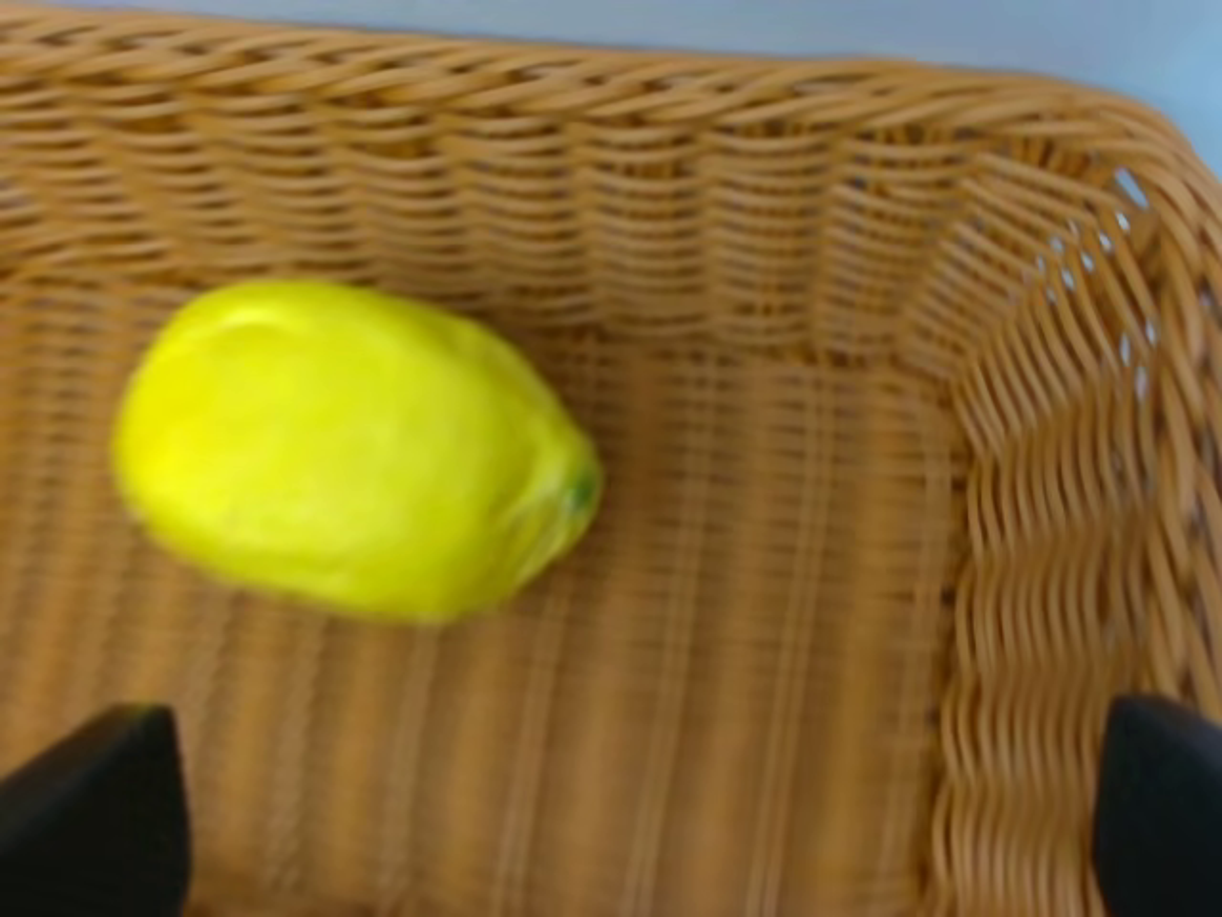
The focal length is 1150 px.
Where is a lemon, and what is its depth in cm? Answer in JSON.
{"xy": [354, 449], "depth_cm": 19.3}
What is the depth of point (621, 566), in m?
0.24
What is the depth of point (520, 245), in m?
0.23
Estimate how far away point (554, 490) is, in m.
0.20
